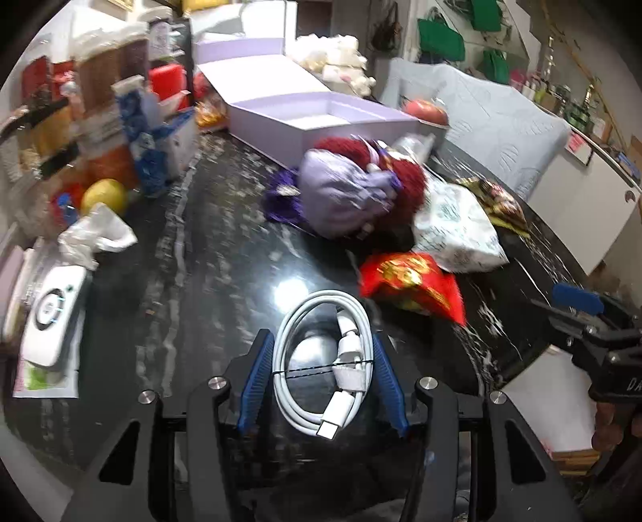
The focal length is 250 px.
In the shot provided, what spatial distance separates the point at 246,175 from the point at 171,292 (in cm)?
16.6

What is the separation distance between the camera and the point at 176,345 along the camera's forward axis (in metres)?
0.128

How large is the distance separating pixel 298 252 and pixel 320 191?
50 millimetres

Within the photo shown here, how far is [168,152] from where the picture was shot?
0.228m

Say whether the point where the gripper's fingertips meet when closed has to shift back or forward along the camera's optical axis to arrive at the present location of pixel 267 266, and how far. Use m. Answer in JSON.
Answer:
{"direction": "forward", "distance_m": 0.043}

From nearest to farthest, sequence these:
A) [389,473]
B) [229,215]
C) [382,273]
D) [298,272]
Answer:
[389,473], [382,273], [298,272], [229,215]

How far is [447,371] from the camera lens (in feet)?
0.418

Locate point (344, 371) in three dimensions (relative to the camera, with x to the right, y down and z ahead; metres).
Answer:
(0.011, 0.046, 0.106)

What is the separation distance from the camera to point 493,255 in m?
0.148

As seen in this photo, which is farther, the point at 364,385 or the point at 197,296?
the point at 197,296

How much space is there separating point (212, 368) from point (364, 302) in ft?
0.335

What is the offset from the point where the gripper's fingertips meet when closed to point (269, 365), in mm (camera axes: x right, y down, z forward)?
(-24, 10, -20)

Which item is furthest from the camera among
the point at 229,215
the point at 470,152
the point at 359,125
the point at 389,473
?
the point at 470,152

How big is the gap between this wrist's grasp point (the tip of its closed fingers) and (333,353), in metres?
0.014

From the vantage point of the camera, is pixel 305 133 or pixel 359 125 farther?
pixel 359 125

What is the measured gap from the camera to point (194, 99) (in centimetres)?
37.1

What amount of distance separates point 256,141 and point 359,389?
0.321m

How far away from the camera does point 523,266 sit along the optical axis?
0.193m

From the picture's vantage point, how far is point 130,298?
144mm

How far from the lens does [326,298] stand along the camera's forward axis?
0.434ft

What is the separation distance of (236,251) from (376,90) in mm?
1216

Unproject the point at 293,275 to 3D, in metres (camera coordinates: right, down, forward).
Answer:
(-0.018, 0.003, 0.169)

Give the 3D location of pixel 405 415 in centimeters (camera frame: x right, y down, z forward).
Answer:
(2.8, 4.7, 6.6)

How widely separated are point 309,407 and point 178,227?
0.186 meters

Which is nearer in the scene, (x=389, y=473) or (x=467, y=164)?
(x=389, y=473)

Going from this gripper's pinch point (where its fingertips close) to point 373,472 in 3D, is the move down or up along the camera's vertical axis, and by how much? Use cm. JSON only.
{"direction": "down", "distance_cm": 6.7}

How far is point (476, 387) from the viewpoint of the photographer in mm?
120
